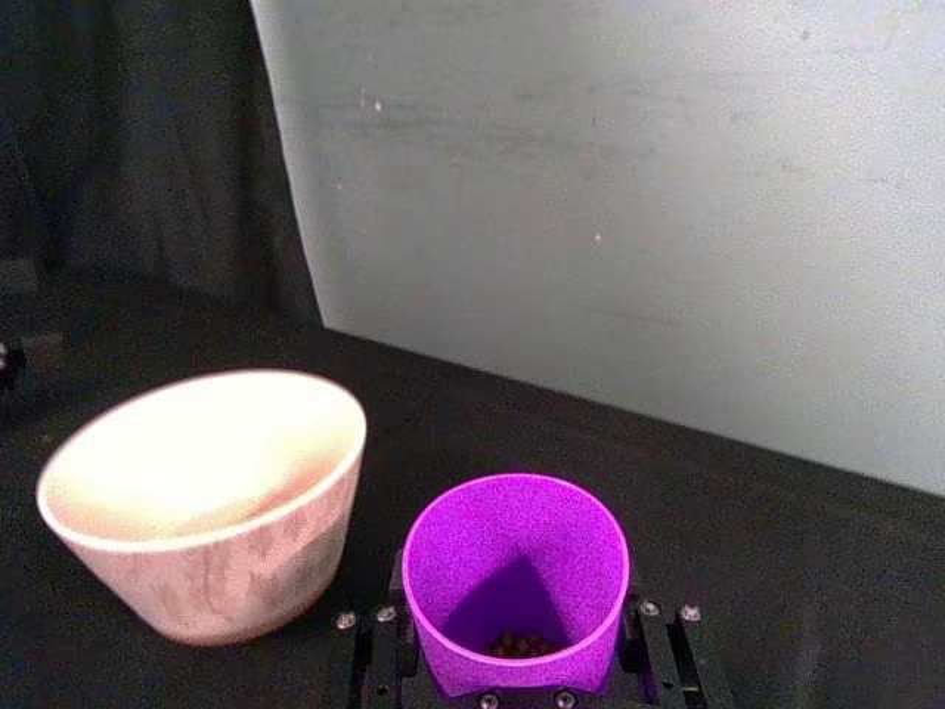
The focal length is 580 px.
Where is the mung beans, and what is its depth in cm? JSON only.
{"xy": [517, 644], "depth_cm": 16.5}
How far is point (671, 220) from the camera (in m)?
0.647
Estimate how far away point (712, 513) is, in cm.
33.1
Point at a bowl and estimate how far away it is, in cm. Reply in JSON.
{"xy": [223, 562], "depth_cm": 21.3}
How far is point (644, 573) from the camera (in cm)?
29.9
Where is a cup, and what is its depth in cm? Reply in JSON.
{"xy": [517, 567], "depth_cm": 16.3}
